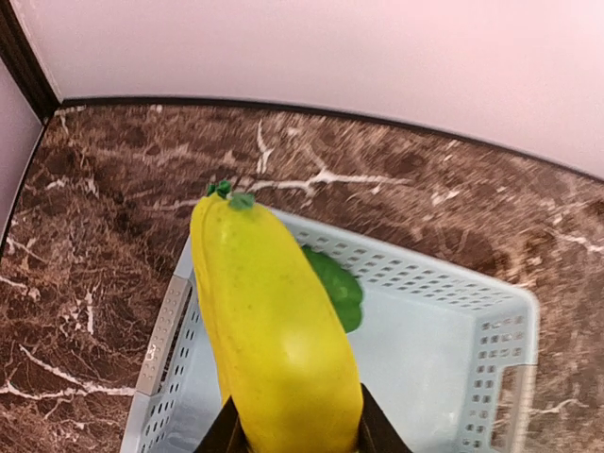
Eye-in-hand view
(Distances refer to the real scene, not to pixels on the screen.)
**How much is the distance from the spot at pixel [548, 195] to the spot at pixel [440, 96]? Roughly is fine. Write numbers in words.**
twenty-five centimetres

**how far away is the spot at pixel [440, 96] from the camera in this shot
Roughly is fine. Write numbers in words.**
thirty-seven centimetres

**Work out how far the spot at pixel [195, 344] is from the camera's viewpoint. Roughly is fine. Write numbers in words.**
twenty-five centimetres

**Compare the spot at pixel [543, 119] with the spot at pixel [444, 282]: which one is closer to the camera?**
the spot at pixel [444, 282]

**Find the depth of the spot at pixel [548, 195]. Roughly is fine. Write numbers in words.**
forty centimetres

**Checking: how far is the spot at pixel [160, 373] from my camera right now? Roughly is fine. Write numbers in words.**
eighteen centimetres

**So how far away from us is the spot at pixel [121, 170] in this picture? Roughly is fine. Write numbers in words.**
thirty-one centimetres

